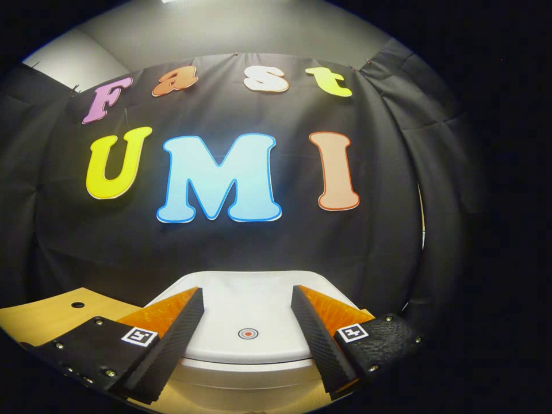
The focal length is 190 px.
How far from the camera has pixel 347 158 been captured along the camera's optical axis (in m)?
0.599

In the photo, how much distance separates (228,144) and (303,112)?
318 mm

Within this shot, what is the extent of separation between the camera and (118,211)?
441 millimetres

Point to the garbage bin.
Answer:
(246, 368)

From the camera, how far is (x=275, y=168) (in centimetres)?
54.3

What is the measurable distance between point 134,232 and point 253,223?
0.385m

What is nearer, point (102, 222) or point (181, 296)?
point (181, 296)

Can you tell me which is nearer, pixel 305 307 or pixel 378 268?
pixel 305 307

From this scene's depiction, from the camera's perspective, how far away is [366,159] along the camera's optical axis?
2.011ft

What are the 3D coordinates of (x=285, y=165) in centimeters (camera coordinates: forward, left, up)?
(55.1, -3.1, 14.2)

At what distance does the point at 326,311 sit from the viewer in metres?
0.108

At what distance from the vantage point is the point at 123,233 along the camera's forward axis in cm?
43.6

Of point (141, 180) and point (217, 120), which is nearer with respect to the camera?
point (141, 180)

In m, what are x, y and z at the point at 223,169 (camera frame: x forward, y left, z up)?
(0.512, 0.152, 0.125)

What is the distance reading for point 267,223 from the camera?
517 millimetres

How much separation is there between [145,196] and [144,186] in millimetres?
38

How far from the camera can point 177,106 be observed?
0.534m

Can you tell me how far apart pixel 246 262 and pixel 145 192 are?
0.405 meters
